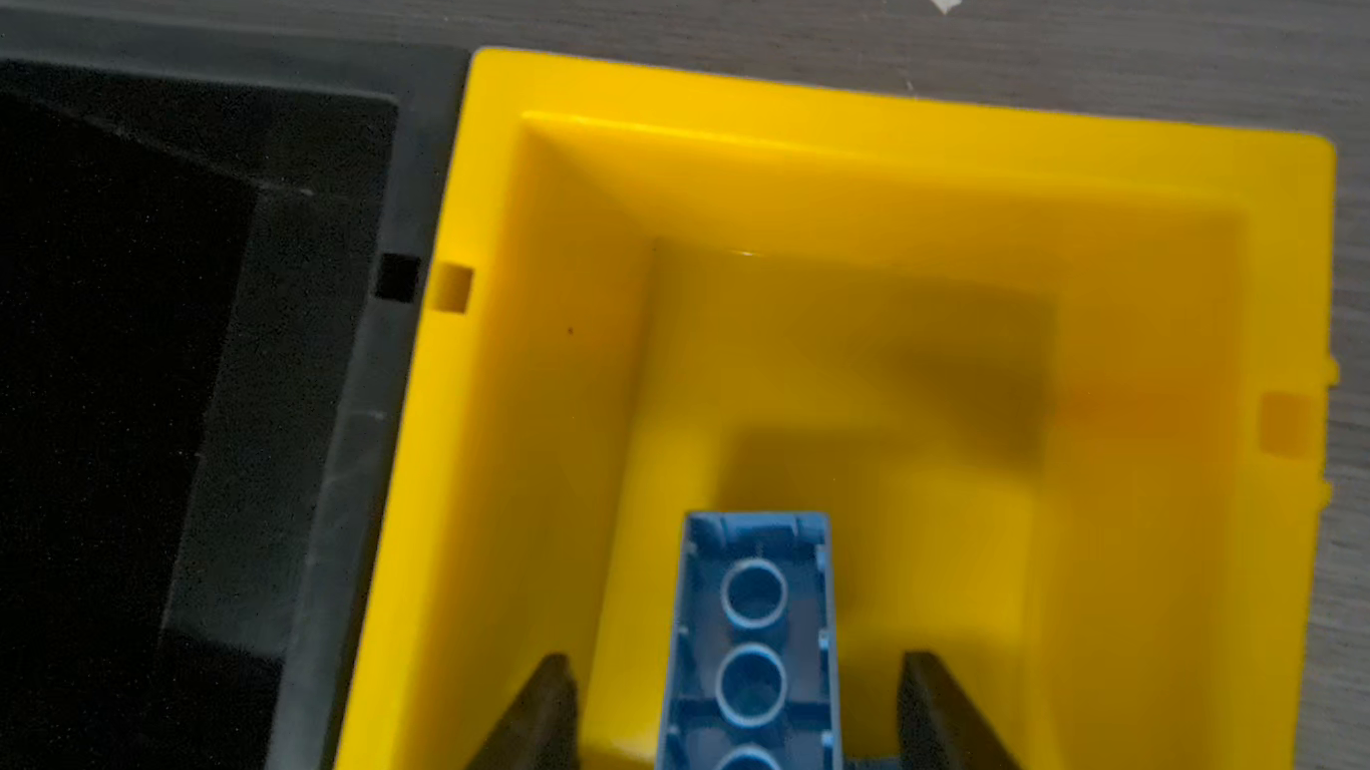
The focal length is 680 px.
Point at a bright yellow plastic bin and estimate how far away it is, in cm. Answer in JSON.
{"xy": [961, 327], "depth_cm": 16.4}
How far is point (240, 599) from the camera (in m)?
0.18
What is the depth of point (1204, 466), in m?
0.09
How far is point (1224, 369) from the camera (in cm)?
9.0
